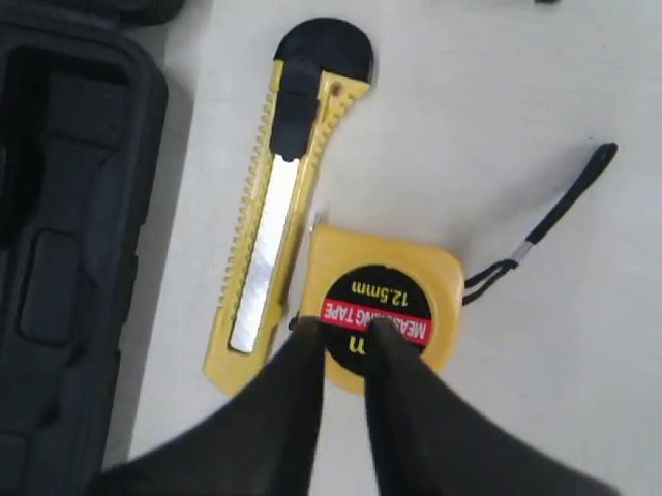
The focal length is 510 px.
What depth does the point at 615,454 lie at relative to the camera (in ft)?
0.684

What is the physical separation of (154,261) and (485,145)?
0.140 m

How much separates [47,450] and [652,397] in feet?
0.772

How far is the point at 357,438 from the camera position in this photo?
210 millimetres

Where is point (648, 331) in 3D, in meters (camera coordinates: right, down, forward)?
(0.127, 0.041, 0.205)

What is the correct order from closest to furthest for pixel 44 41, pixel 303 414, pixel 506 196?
pixel 303 414
pixel 44 41
pixel 506 196

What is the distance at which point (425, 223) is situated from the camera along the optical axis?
204 mm

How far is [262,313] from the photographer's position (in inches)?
7.93

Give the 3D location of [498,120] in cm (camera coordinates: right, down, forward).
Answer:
(6.6, -4.2, 20.1)

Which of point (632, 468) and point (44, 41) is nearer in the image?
point (44, 41)

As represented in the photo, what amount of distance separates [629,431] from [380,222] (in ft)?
0.432

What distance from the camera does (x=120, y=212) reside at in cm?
17.9

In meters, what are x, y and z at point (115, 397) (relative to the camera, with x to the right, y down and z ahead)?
(-0.088, 0.069, 0.210)

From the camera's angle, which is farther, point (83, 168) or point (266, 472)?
point (83, 168)

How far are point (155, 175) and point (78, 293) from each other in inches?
2.12

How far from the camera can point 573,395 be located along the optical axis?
0.207 meters

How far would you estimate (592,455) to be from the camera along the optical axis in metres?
0.209

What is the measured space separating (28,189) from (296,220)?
10.2 cm

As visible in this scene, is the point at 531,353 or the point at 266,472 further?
the point at 531,353

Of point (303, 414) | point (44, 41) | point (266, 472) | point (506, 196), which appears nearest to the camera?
point (266, 472)

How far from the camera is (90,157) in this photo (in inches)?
7.68

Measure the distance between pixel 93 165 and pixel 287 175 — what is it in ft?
0.240

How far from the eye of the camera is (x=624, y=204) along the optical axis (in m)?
0.202
